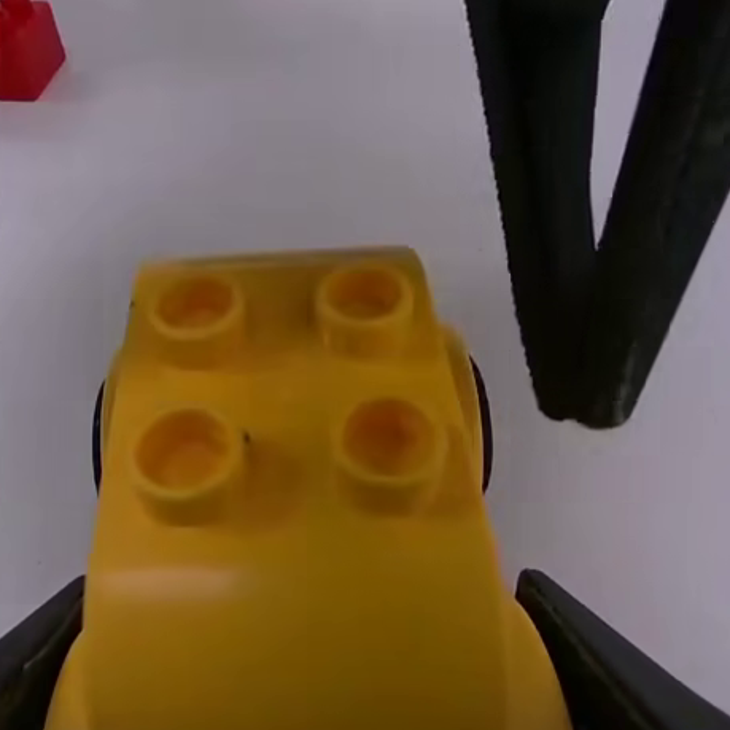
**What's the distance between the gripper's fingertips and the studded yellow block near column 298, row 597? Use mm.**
44mm

